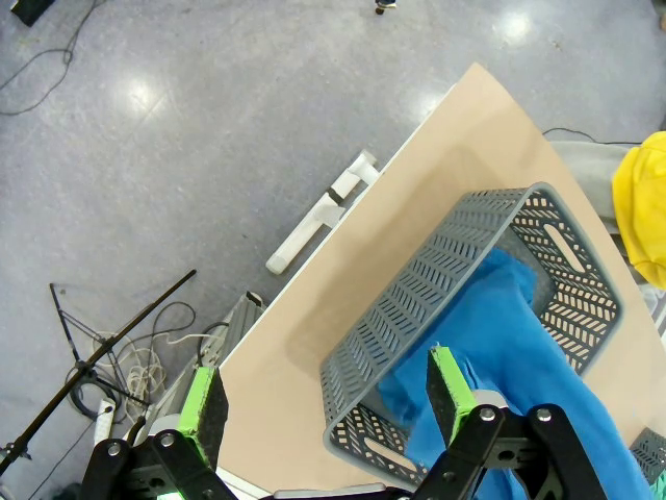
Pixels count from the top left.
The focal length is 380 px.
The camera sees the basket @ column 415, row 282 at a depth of 35.8 cm.
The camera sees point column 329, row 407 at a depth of 32.6 cm.
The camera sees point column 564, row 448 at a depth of 7.2 cm.
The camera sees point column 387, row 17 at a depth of 117.5 cm.
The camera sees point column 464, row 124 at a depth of 39.7 cm.
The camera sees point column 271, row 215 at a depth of 123.9 cm.
